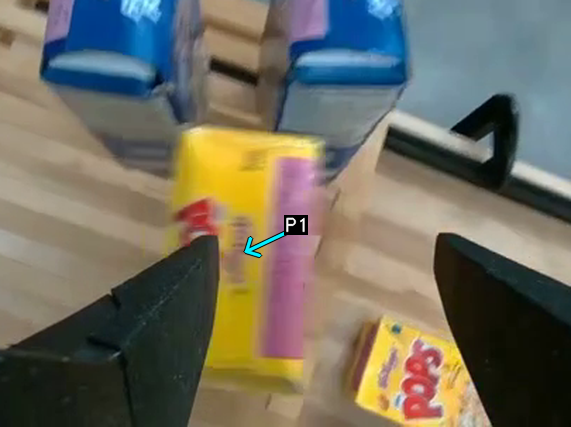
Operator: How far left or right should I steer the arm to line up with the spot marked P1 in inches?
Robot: 0.8 to the left
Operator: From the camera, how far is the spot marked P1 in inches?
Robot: 4.8
